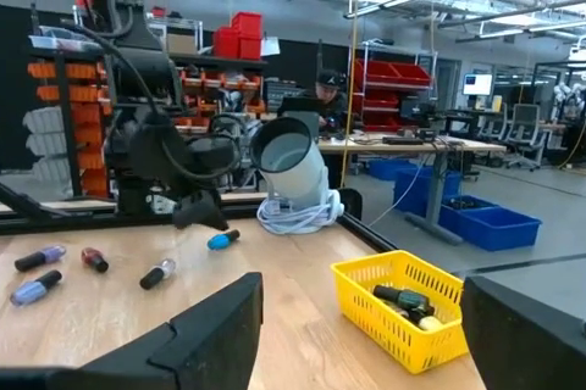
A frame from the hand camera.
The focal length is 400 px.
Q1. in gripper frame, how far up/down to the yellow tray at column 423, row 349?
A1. Down by 0.170 m.

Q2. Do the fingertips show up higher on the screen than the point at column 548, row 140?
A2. No.

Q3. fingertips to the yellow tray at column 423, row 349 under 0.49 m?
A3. Yes.

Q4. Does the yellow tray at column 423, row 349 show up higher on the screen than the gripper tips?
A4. No.

